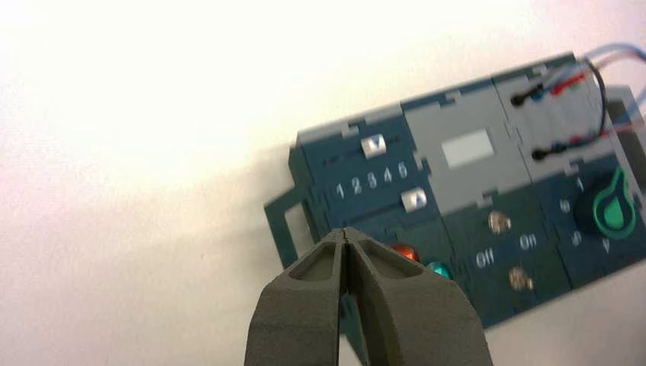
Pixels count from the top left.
For the top slider at (373, 145) and point (212, 300), which is farther from the camera?

Point (212, 300)

For the boxier white slider knob at (413, 199) and point (248, 158), which is farther from the camera?

Point (248, 158)

For point (75, 110) and point (438, 169), which is farther from the camera?

Point (75, 110)

does the camera sit more than 6 inches from point (529, 197)
(Y/N)

Y

How far back from the lens is point (169, 239)?

14 inches

What's the depth to point (87, 205)?

13 inches

How far apart are the top slider at (373, 145) and the boxier white slider knob at (413, 199) in real space, point to point?

2 inches

Measure how far point (87, 205) and point (438, 169) are from each other.

14 inches

